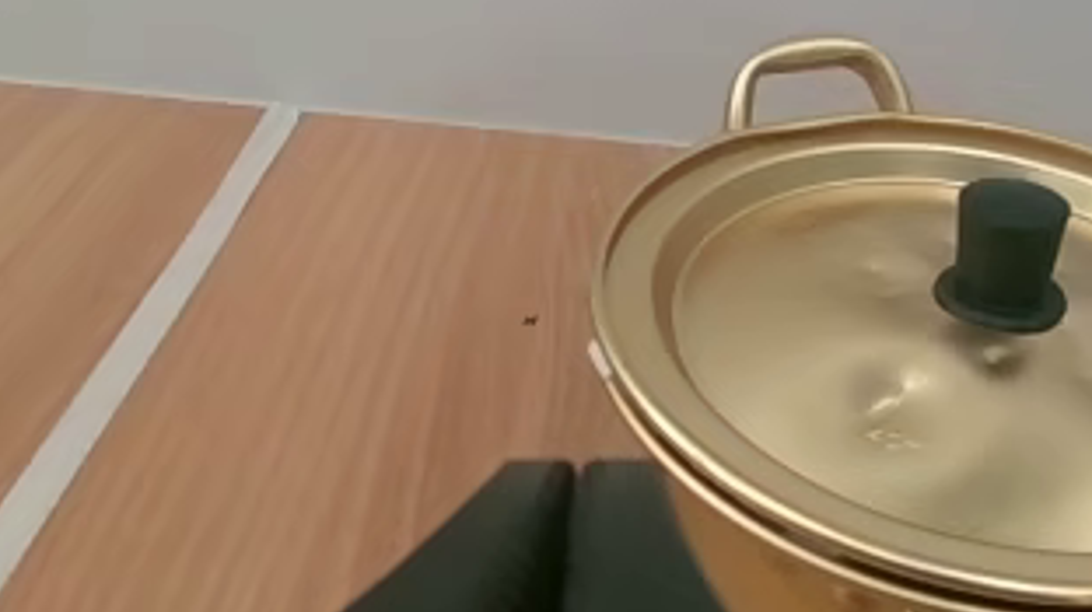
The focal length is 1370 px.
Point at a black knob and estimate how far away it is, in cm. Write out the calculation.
Position in the image: (995, 288)
Endpoints: (999, 330), (1005, 180)
Apparent size = sqrt((1005 - 999)**2 + (330 - 180)**2) = 150 px
Physical size ~ 3.1 cm
Depth = focal length * physical size / apparent size = 1370 * 3.1 / 150 = 28.3 cm
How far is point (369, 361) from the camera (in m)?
0.371
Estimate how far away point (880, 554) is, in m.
0.222
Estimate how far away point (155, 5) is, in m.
0.474
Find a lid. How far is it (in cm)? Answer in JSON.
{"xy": [978, 358], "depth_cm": 27.0}
